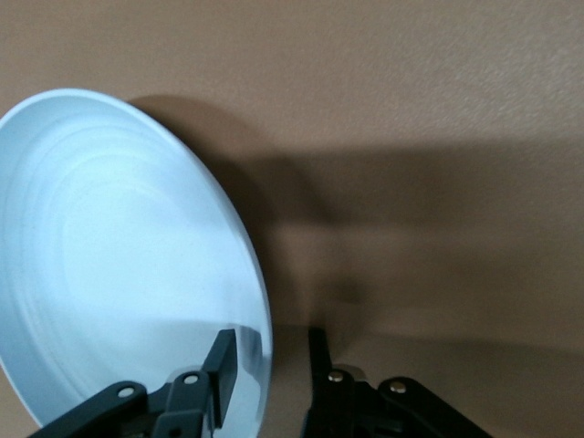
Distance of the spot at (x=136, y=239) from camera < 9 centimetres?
no
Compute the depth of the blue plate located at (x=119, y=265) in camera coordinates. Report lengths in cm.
19.4 centimetres
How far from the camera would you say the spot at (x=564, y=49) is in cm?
10.7 centimetres
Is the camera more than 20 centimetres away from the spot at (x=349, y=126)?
no
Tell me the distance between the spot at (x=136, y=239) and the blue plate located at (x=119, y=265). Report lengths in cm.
2.1 centimetres
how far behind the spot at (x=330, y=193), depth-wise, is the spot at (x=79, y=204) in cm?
5.1 centimetres
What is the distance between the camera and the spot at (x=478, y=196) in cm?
12.4 centimetres
